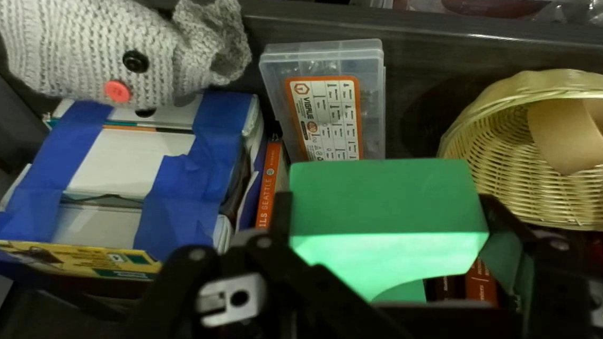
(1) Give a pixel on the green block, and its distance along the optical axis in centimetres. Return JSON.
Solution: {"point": [389, 197], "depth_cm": 14.7}
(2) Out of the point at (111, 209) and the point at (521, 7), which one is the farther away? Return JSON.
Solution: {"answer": "point at (521, 7)"}
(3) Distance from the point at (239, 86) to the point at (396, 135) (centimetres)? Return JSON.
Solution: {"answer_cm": 16.4}
